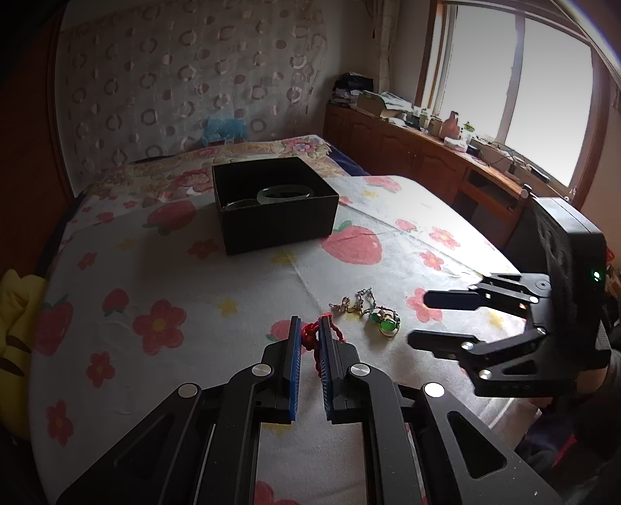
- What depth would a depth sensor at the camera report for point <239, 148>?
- about 1.22 meters
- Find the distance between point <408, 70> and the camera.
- about 1.43 meters
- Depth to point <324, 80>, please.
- about 1.74 meters
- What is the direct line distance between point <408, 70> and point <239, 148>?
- about 1.63 meters
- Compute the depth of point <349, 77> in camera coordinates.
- about 1.64 meters
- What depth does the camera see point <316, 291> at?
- about 0.23 meters
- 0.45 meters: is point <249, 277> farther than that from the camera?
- no
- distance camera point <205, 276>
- about 0.22 meters
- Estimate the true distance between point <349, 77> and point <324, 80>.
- about 0.25 meters
